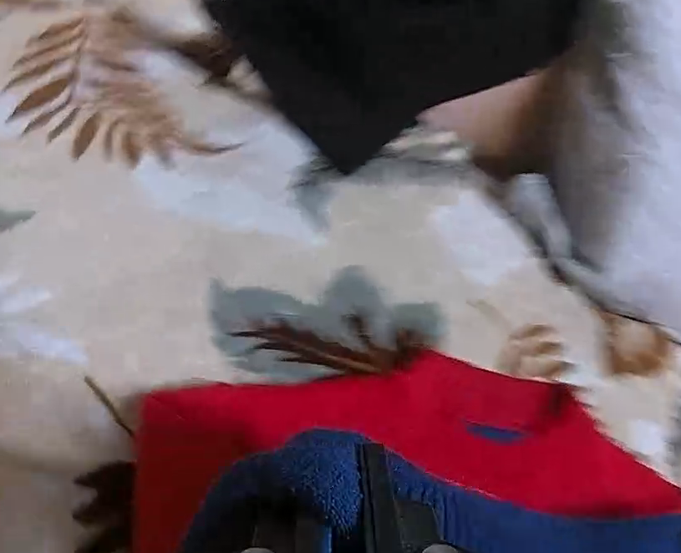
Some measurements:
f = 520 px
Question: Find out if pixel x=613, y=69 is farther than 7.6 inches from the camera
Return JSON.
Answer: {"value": true}

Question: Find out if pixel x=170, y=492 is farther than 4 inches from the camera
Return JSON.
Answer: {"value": true}

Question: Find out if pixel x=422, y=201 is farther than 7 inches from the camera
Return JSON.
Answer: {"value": true}

